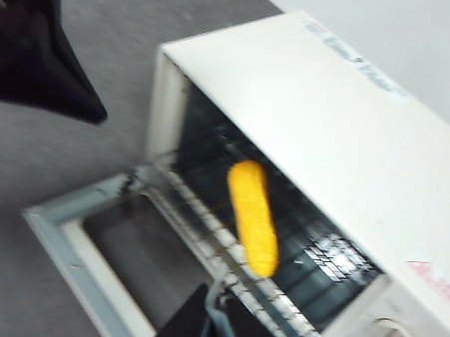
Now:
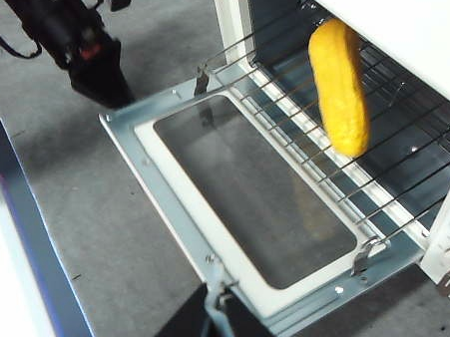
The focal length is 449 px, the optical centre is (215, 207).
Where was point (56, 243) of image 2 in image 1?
out of view
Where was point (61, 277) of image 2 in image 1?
out of view
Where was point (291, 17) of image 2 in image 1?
[211, 139]
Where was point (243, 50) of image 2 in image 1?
[169, 159]
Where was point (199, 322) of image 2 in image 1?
on the gripper
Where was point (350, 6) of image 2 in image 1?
[296, 170]
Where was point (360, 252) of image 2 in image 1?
out of view
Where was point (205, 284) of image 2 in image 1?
on the gripper
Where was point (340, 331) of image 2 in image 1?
out of view
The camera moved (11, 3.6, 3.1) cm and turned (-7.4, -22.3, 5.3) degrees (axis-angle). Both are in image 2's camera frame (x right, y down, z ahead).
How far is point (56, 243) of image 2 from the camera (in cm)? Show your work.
Same point in image 1: out of view, so can't triangulate
Depth by eye ≈ 46.9 cm
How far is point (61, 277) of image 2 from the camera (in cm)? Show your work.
Same point in image 1: out of view, so can't triangulate
Depth by eye ≈ 45.2 cm
